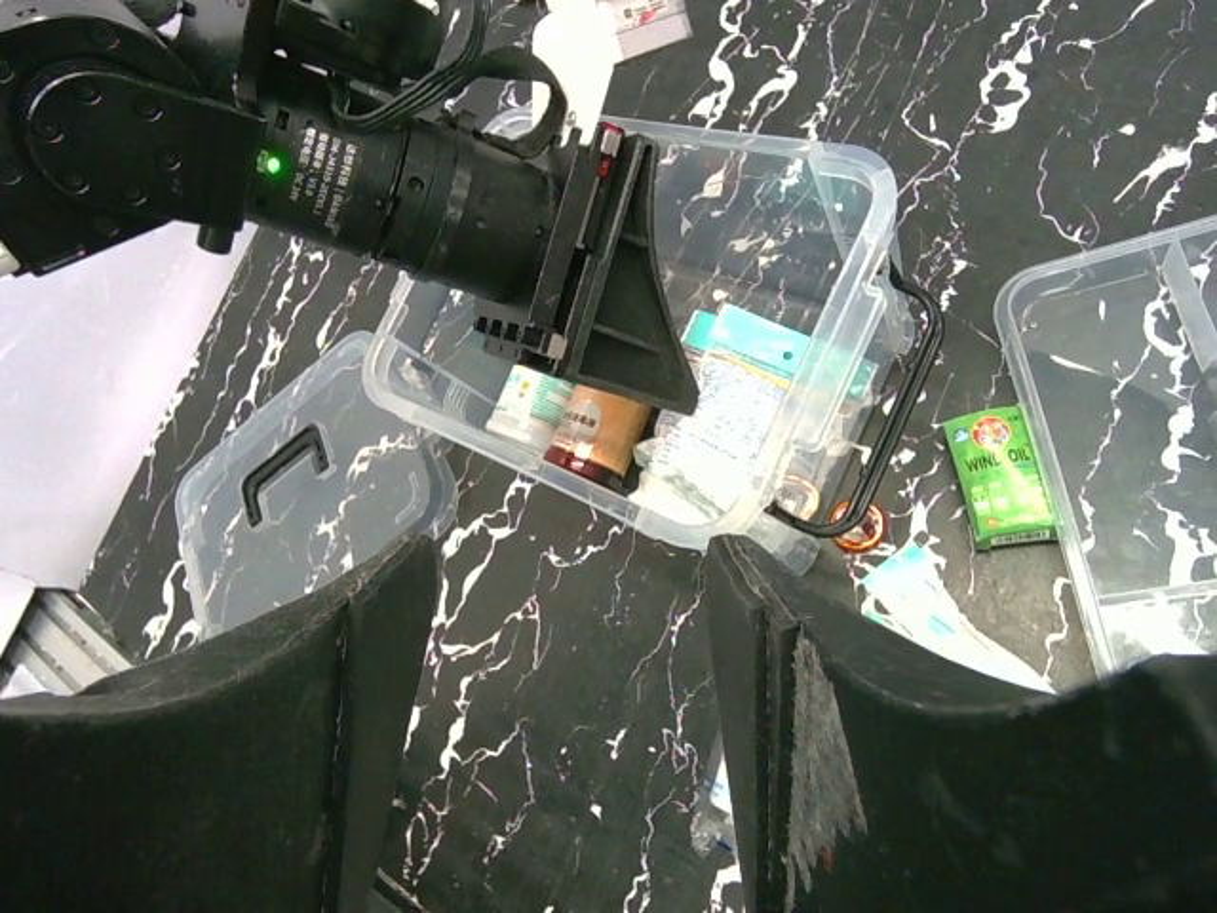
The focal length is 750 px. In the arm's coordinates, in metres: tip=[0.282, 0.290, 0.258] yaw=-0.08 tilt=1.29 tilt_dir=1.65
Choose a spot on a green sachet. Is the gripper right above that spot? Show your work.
Green sachet: pixel (995, 457)
Going straight down, the gripper lands at: (826, 659)
Gap right in the picture ≈ 0.085 m
Gap up in the picture ≈ 0.077 m
Picture right, in the arm's axes = (cos(yaw), sin(yaw)) = (cos(-0.08), sin(-0.08)) = (0.997, -0.080)
Picture up, in the arm's axes = (-sin(yaw), cos(yaw)) = (0.080, 0.997)
Move = gap right × picture right + gap up × picture up = 0.085 × (0.997, -0.080) + 0.077 × (0.080, 0.997) = (0.091, 0.070) m
Goal = tip + move = (0.282, 0.290) + (0.091, 0.070) = (0.373, 0.360) m
Length of the move = √(0.091² + 0.070²) = 0.115 m
Lined up (within 0.02 m)? 0.115 ≥ 0.02, so no
